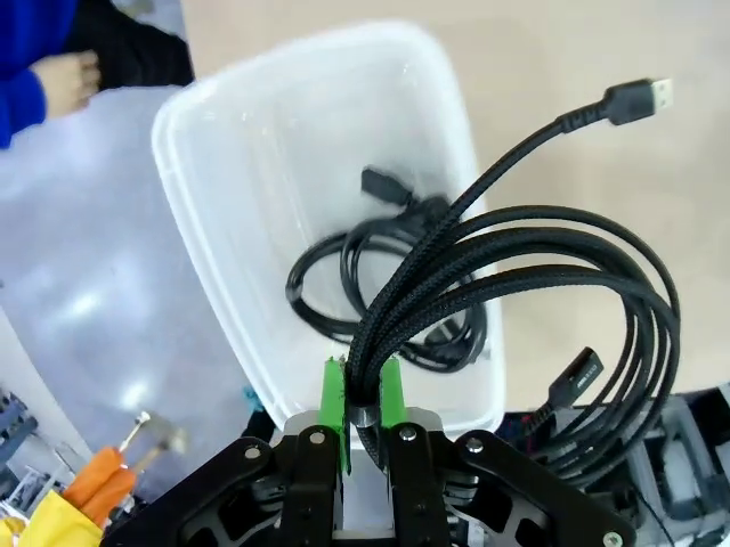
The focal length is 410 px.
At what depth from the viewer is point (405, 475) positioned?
0.290 ft

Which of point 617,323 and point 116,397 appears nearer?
point 617,323

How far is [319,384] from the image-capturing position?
0.423 meters

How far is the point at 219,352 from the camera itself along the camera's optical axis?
179.7 centimetres

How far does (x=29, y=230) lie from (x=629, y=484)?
3.043 meters

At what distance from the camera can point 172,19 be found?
3.552ft

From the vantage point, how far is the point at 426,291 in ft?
0.432

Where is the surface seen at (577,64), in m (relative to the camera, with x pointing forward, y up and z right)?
(0.276, 0.179, 0.177)

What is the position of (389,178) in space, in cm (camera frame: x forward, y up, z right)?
(31.6, 8.0, 2.0)

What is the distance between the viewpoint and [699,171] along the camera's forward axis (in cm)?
28.7

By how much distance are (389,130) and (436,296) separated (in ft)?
0.756

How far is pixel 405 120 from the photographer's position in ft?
1.049

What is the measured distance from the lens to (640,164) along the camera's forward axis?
0.989 ft

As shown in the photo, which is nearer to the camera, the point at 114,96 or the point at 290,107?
the point at 290,107

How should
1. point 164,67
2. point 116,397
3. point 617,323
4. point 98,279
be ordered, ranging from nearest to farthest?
1. point 617,323
2. point 164,67
3. point 98,279
4. point 116,397

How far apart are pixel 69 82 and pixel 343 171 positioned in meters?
0.410

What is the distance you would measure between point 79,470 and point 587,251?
15.346 feet

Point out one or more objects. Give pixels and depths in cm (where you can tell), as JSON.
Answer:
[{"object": "bin", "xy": [228, 228], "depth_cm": 32.9}, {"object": "cable", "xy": [536, 274]}]
